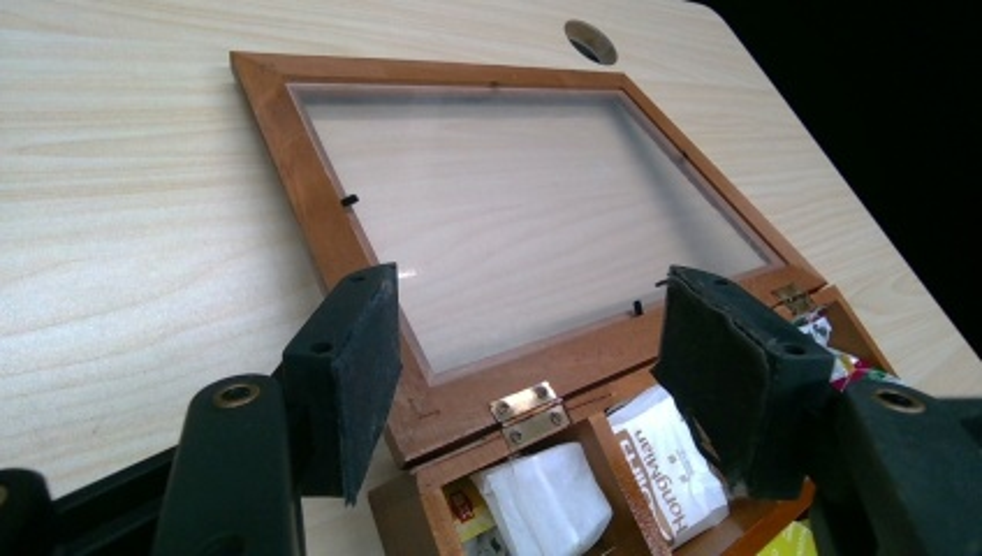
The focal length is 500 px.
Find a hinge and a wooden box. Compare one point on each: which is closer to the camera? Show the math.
Hinge: pixel (529, 413), depth ≈ 15.7 cm
Wooden box: pixel (513, 179), depth ≈ 27.9 cm
Compare the depths: 15.7 < 27.9
Closer to the camera: hinge
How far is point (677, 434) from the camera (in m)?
0.20
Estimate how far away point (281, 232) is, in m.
0.20
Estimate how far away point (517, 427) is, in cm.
15.3
